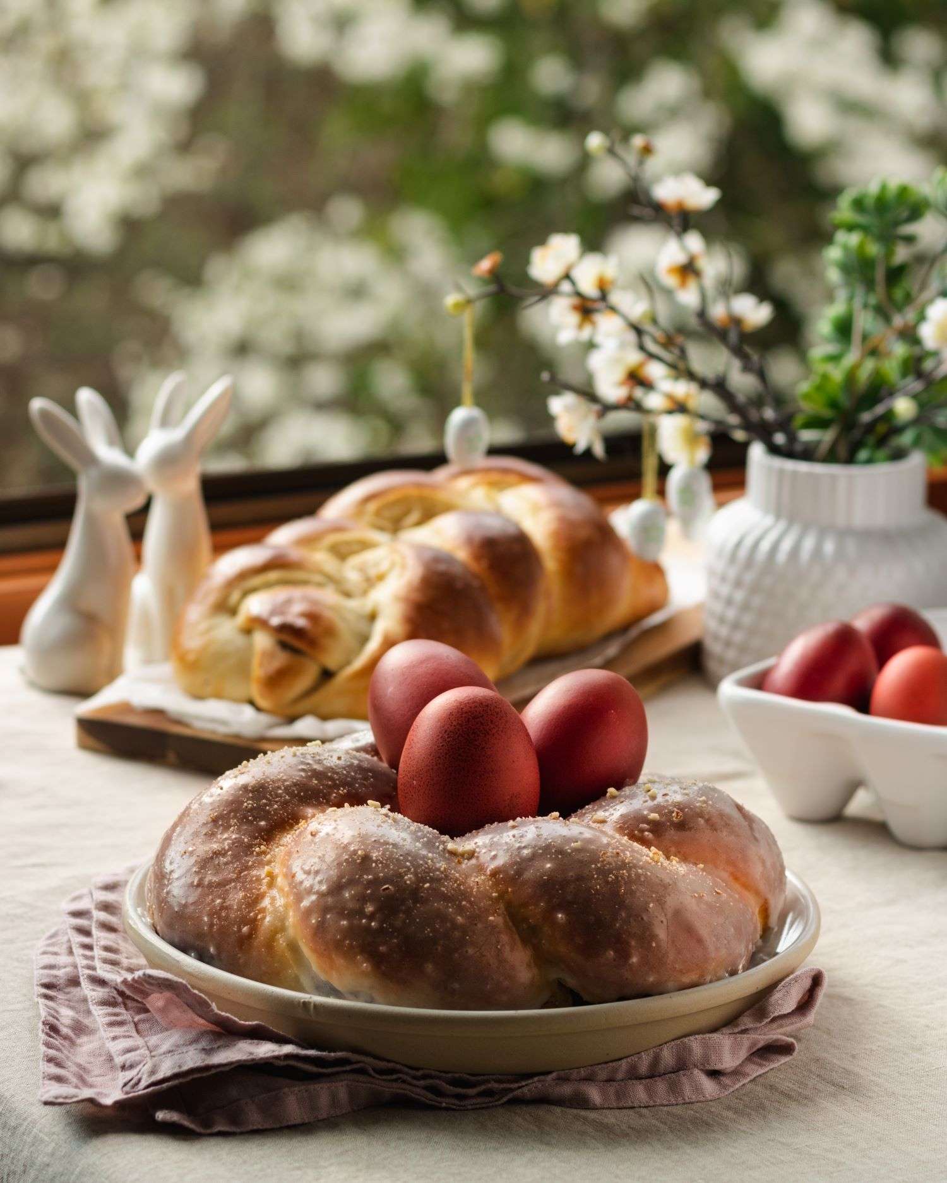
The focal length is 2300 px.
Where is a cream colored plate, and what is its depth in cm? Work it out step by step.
Position in the image: (492, 1026)
Opposite edges: (151, 965), (800, 965)
Size in the image = 800 − 151 = 649 px
Real size ≈ 23.1 cm
Distance = focal length × real size ÷ size in the image = 2300 × 23.1 ÷ 649 = 81.9 cm
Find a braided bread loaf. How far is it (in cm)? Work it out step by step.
Position in the image: (465, 898)
Opposite edges: (153, 874), (778, 903)
Size in the image = √((778 − 153)² + (903 − 874)²) = 626 px
Real size ≈ 22.7 cm
Distance = focal length × real size ÷ size in the image = 2300 × 22.7 ÷ 626 = 83.4 cm
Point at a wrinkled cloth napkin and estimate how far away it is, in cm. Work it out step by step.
Position in the image: (290, 1080)
Opposite edges: (41, 1027), (781, 1062)
Size in the image = √((781 − 41)² + (1062 − 1027)²) = 741 px
Real size ≈ 26.7 cm
Distance = focal length × real size ÷ size in the image = 2300 × 26.7 ÷ 741 = 82.9 cm
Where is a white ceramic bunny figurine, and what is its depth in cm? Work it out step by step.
Position in the image: (89, 555)
Opposite edges: (75, 692), (96, 394)
Size in the image = √((96 − 75)² + (692 − 394)²) = 299 px
Real size ≈ 17.7 cm
Distance = focal length × real size ÷ size in the image = 2300 × 17.7 ÷ 299 = 136.2 cm
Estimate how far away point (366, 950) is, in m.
0.804
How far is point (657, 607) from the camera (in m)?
1.485
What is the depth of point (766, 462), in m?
1.319
